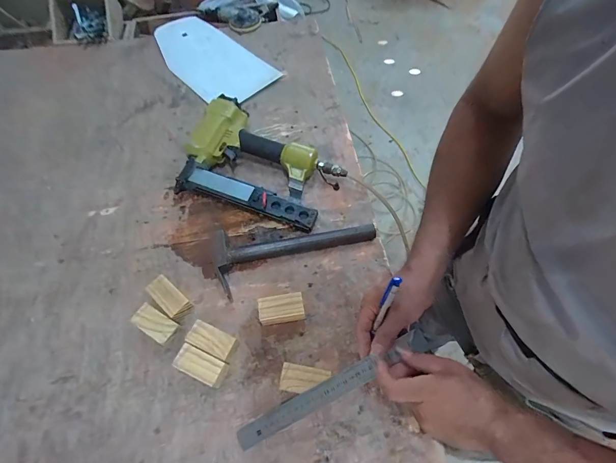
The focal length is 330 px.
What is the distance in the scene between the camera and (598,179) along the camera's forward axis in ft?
0.66

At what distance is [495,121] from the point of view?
14.91 inches

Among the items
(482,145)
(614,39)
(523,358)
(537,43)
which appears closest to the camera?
(614,39)

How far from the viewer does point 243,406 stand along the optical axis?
0.48 metres

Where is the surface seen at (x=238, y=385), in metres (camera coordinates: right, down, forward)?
(-0.107, 0.236, 0.499)

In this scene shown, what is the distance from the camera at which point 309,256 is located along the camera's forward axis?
597mm

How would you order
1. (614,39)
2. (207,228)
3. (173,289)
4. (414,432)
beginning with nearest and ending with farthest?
(614,39)
(414,432)
(173,289)
(207,228)

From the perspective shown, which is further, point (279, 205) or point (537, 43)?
point (279, 205)

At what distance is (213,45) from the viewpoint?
908 millimetres

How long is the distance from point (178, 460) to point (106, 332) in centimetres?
22.9

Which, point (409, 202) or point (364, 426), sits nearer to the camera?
point (364, 426)

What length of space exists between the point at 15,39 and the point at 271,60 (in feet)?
2.59

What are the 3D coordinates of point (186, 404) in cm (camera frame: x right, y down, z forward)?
(-18.2, 25.7, 48.5)

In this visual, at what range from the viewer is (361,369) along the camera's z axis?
432 mm

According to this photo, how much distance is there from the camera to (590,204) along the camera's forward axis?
0.692 ft

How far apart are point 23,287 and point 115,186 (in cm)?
23.7

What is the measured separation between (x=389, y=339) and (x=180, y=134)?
605 mm

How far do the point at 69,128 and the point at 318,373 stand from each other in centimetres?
75.0

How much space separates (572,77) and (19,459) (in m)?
0.74

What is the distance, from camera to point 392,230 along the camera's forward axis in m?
1.43

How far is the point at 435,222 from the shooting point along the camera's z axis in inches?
16.14

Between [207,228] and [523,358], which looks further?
[207,228]

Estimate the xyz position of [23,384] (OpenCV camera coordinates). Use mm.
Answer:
(-436, 233, 498)
